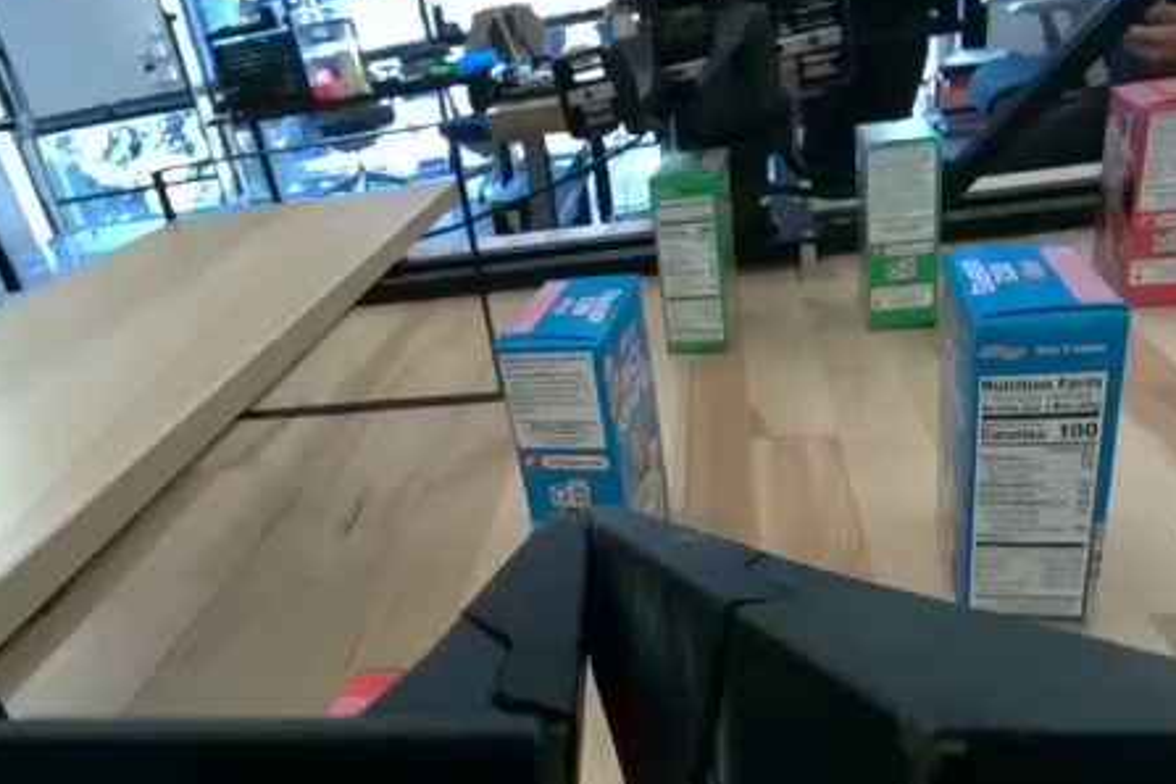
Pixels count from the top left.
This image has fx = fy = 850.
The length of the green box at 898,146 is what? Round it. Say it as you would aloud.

thirteen centimetres

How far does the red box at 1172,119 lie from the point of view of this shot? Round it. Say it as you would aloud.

forty-seven centimetres

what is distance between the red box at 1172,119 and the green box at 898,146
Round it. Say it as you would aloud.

fourteen centimetres

